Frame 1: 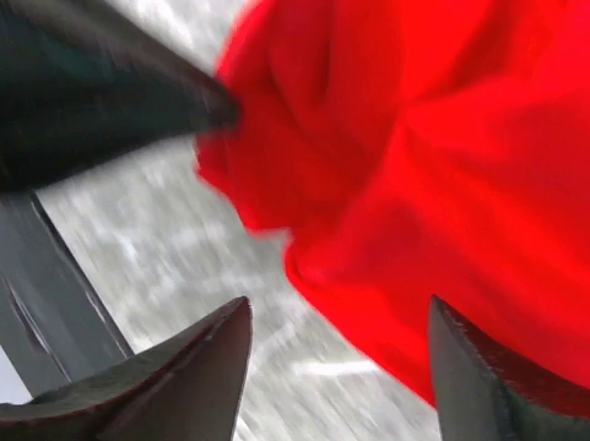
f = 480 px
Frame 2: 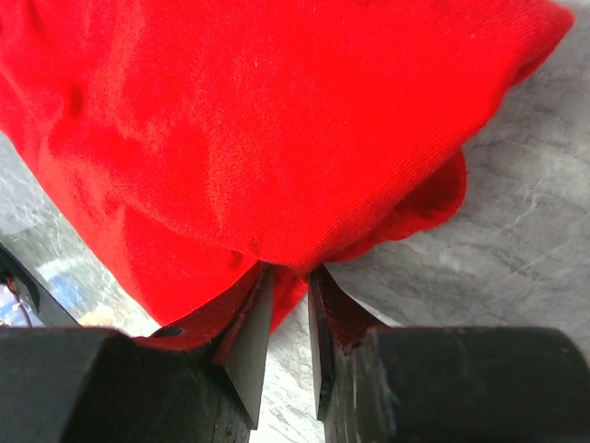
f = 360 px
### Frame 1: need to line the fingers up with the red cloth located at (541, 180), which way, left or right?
right

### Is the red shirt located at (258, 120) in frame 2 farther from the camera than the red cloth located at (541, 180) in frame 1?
no

